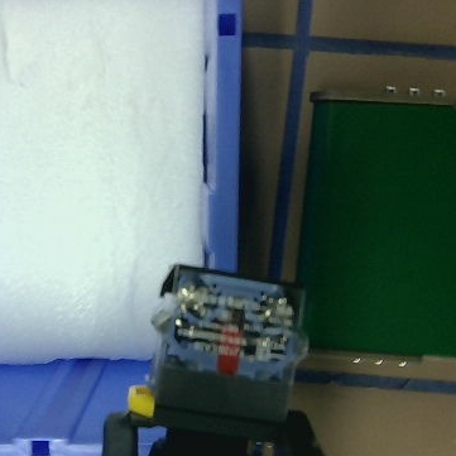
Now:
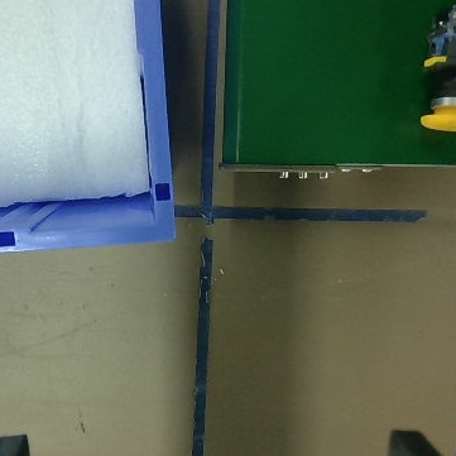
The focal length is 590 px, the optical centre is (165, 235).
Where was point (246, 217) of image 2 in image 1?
[310, 380]
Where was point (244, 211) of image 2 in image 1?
[307, 374]
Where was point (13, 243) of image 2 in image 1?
[48, 453]
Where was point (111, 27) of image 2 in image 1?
[176, 181]
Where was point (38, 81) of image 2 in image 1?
[92, 233]
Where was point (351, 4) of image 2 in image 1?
[452, 180]
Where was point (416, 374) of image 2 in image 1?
out of view
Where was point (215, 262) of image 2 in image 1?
hidden
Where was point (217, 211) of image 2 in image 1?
hidden
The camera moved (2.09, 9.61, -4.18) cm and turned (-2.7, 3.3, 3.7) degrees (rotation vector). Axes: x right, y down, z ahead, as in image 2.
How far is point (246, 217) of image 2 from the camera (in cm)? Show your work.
Match in image 1: (310, 380)
Lens distortion: small
Corrected for the turn = (310, 380) rotated by (2.7, -3.3, -3.7) degrees = (281, 341)
Parallax in y = 341 - 217 = 124 px
Pixels from centre = 341 - 235 = 106 px
Depth = (focal length * move down - pixels from centre * move ahead) / parallax = (590 * 9.61 - 106 * (-4.18)) / 124 = (5669.9 - (-443.08)) / 124 = 6112.98 / 124 = 49.3 cm
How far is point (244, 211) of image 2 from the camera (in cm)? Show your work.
Match in image 1: (307, 374)
Lens distortion: small
Corrected for the turn = (307, 374) rotated by (2.7, -3.3, -3.7) degrees = (278, 335)
Parallax in y = 335 - 211 = 124 px
Pixels from centre = 335 - 235 = 100 px
Depth = (focal length * move down - pixels from centre * move ahead) / parallax = (590 * 9.61 - 100 * (-4.18)) / 124 = (5669.9 - (-418)) / 124 = 6087.9 / 124 = 49.1 cm
